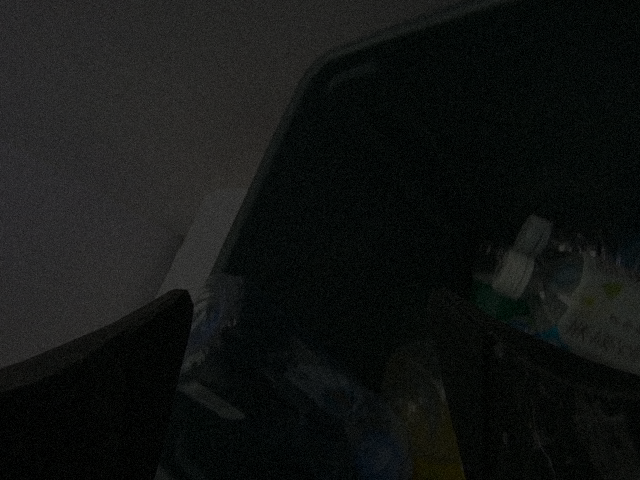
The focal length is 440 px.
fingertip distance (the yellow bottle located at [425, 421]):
13.3 centimeters.
